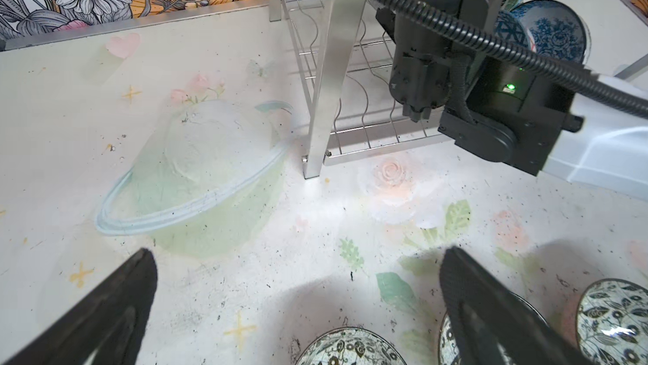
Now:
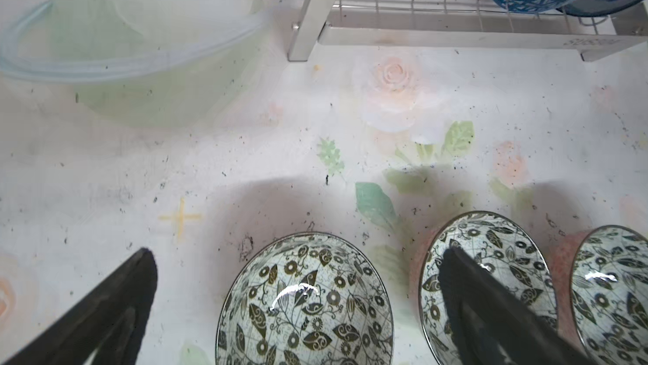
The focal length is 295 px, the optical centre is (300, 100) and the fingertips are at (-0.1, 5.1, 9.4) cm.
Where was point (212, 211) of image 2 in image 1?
[263, 320]
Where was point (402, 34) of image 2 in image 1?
[387, 144]
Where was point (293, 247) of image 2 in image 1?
[331, 343]
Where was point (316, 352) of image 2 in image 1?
out of view
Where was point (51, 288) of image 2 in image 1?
out of view
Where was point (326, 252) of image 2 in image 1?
[359, 344]
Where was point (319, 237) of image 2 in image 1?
[348, 331]
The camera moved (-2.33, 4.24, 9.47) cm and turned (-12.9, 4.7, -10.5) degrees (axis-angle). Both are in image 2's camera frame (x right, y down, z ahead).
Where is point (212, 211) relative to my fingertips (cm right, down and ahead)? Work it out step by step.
In image 1: (263, 320)
Lens distortion: small, but non-square pixels can throw off triangulation
Estimated depth ~ 25.1 cm
Right of the camera ~ -7.5 cm
Down from the camera ~ 8.9 cm
From the fingertips = (right, down, depth) - fingertips = (-7.5, 8.9, 25.1) - (-0.1, 5.1, 9.4) = (-7.4, 3.8, 15.7) cm
Would the fingertips close on that exact spot? no
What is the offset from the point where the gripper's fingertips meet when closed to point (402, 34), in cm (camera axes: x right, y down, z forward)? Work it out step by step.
In image 1: (387, 144)
Lens distortion: small, but non-square pixels can throw off triangulation
Estimated depth ~ 30.5 cm
Right of the camera ~ 10.5 cm
Down from the camera ~ -6.3 cm
From the fingertips = (right, down, depth) - fingertips = (10.5, -6.3, 30.5) - (-0.1, 5.1, 9.4) = (10.6, -11.4, 21.1) cm
Would the fingertips close on that exact spot? no
